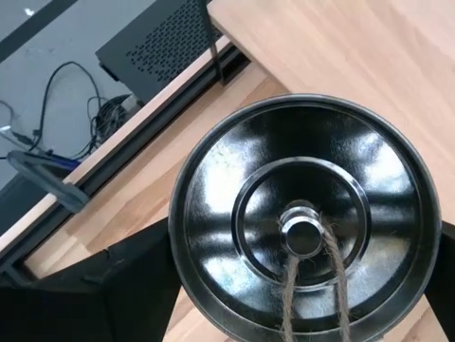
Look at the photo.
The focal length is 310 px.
Can you tell how far the silver can at pixel (x=304, y=230) is from the camera?

0.075 m

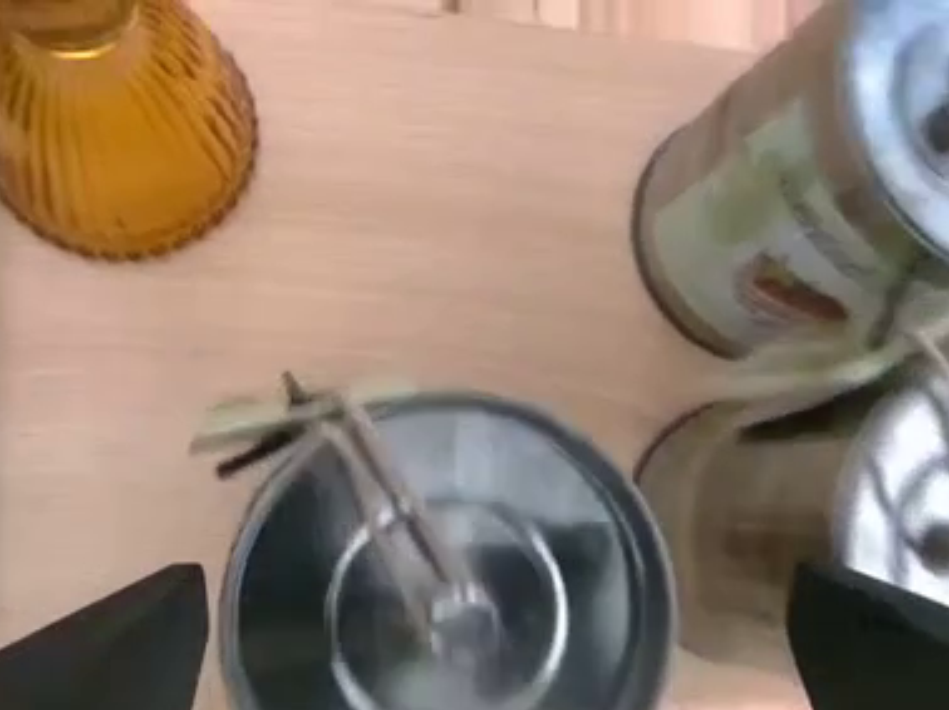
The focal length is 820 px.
Can you tell how far the silver can at pixel (x=453, y=615) is from the camera?

0.133 m

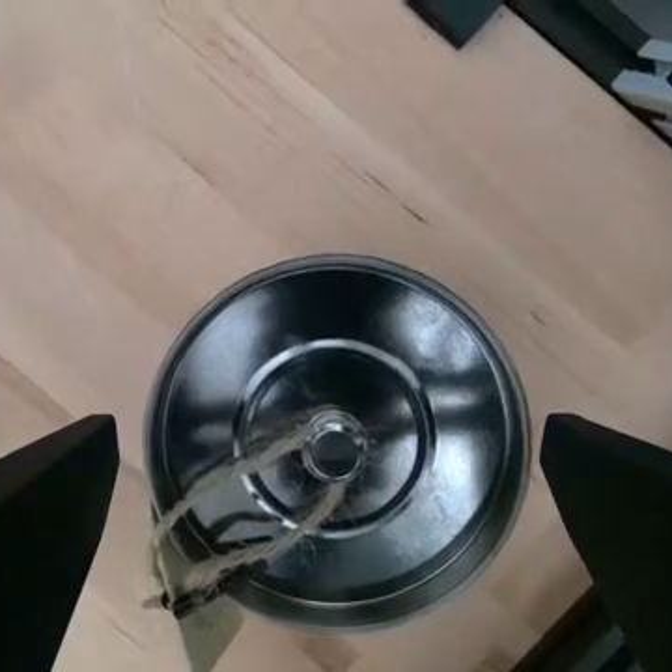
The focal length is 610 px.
Can you tell how far the silver can at pixel (x=333, y=439) is from the camera?

0.121 m

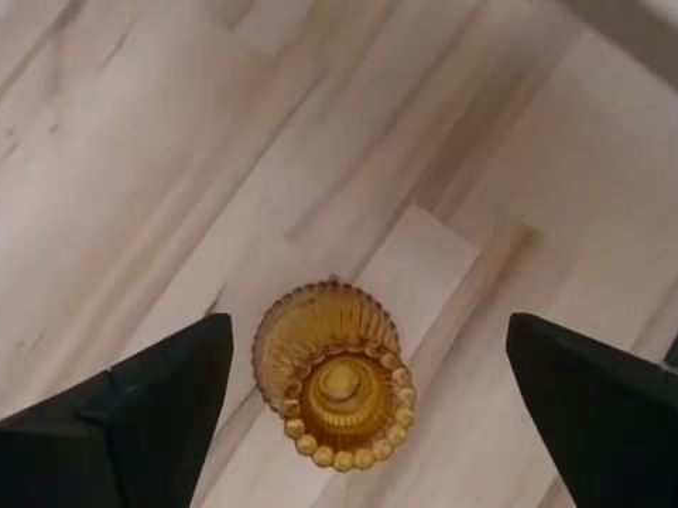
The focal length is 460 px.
Can you tell how far the amber holder at pixel (x=332, y=373) is from the camera?

0.145 m

